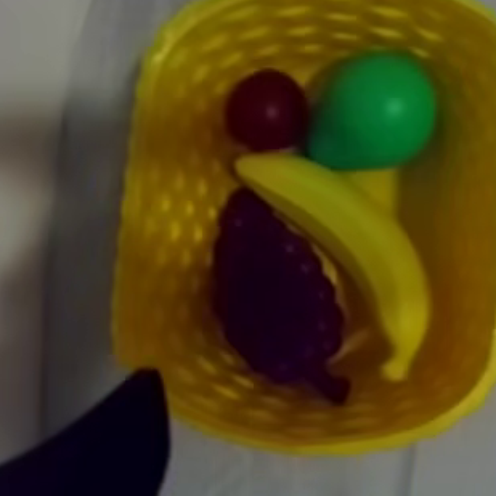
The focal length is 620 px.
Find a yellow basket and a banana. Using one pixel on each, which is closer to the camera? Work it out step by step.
Yellow basket: pixel (153, 214), depth: about 29.8 cm
Banana: pixel (361, 238), depth: about 33.5 cm
Depths: 29.8 < 33.5
Closer: yellow basket
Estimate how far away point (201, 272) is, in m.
0.35
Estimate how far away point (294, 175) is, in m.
0.35
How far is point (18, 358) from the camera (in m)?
0.36
